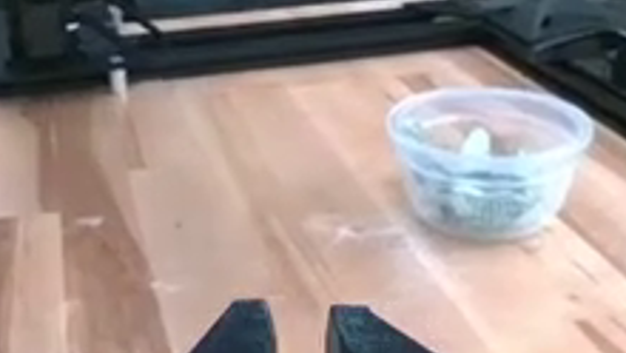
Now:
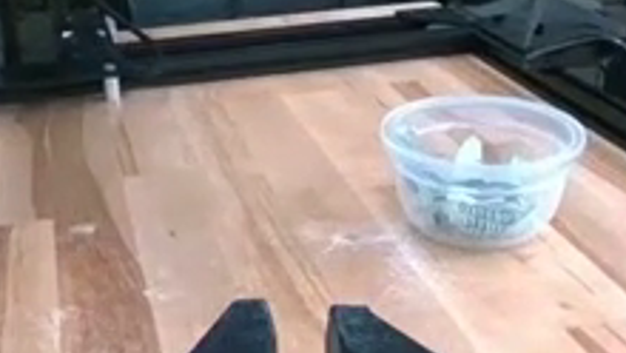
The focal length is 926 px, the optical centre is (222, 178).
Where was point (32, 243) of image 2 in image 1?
[39, 235]
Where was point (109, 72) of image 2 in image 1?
[116, 65]
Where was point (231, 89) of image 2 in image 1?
[238, 82]
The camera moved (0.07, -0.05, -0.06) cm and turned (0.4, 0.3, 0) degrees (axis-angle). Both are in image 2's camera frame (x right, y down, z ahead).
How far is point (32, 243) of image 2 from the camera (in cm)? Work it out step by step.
Same point in image 1: (39, 235)
Lens distortion: small
Without the rotation = (39, 235) rotated by (-0.4, -0.3, 0) degrees = (34, 242)
Shift in x = 34 - 32 = 2 px, too small to triangulate
Depth ≈ 51.8 cm
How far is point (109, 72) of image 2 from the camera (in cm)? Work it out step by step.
Same point in image 1: (116, 65)
Lens distortion: small
Without the rotation = (116, 65) rotated by (-0.4, -0.3, 0) degrees = (111, 71)
Shift in x = 111 - 109 = 2 px, too small to triangulate
Depth ≈ 73.4 cm
